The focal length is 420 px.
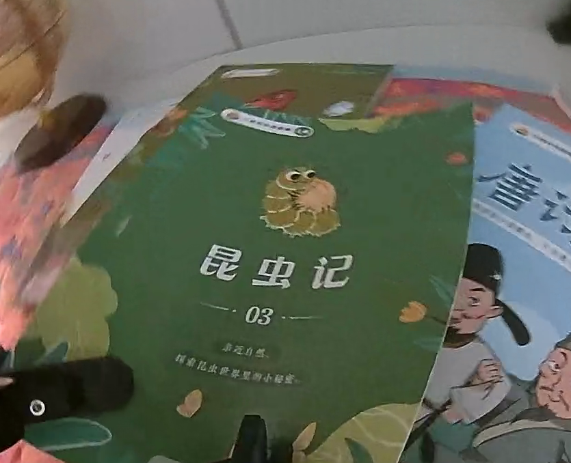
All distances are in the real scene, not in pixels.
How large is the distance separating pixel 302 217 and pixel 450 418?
0.101 metres

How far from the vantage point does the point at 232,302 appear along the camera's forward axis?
155 millimetres

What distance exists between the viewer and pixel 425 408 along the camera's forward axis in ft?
0.416

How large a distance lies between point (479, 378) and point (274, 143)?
0.514 feet

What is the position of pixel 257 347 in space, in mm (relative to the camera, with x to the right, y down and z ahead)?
(-10, 40, 140)

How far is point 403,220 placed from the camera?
0.163 meters

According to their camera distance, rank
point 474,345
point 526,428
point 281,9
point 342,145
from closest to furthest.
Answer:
1. point 526,428
2. point 474,345
3. point 342,145
4. point 281,9

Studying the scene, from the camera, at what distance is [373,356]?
0.126 metres

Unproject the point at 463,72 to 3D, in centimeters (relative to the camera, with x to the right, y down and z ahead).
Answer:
(13.4, -13.0, 29.2)

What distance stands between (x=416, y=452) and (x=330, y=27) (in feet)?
1.319

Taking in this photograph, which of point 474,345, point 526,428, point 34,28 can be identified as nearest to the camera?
point 526,428

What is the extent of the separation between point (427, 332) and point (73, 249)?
22.4 cm

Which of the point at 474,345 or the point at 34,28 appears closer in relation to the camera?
the point at 474,345

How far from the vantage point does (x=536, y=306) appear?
0.452 ft

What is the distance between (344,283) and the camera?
0.152m

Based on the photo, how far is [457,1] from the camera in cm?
34.2

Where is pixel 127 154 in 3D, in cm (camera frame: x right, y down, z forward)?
(-12.2, -6.4, 31.1)

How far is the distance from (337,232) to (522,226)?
0.265ft

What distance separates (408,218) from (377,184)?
1.00 inches

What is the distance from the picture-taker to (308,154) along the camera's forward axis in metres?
0.211

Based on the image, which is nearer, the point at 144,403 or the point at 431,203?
the point at 144,403

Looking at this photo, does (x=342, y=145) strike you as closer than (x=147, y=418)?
No

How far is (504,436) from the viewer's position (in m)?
0.112
